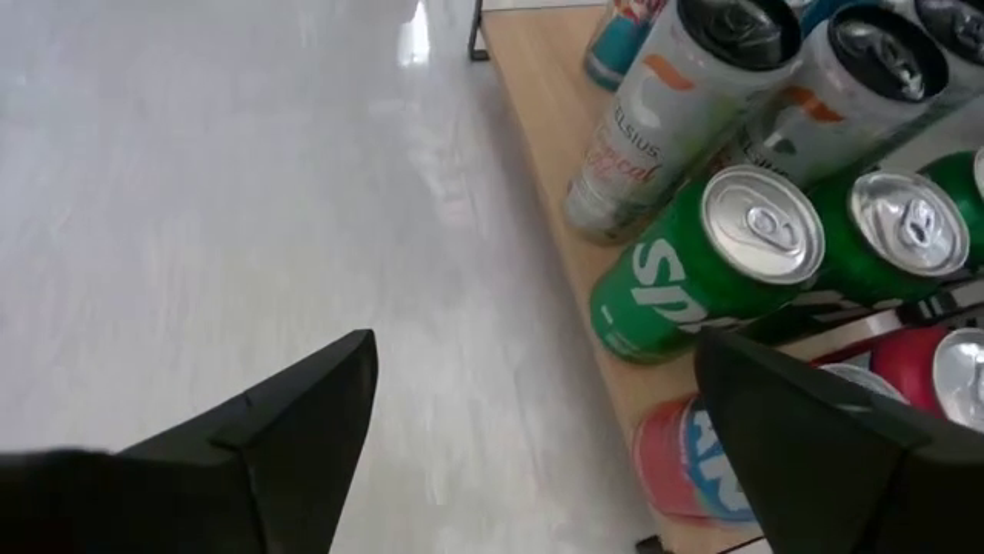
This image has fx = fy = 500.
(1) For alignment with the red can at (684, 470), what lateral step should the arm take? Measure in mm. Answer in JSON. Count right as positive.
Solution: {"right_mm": 77}
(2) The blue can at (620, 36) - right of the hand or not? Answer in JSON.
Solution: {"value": true}
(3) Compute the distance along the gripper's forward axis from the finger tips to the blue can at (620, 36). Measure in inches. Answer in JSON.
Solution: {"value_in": 11.0}
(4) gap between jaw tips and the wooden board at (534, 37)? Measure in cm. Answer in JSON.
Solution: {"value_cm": 35.3}
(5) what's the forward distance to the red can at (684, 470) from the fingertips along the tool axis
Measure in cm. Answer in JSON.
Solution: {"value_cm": 8.4}
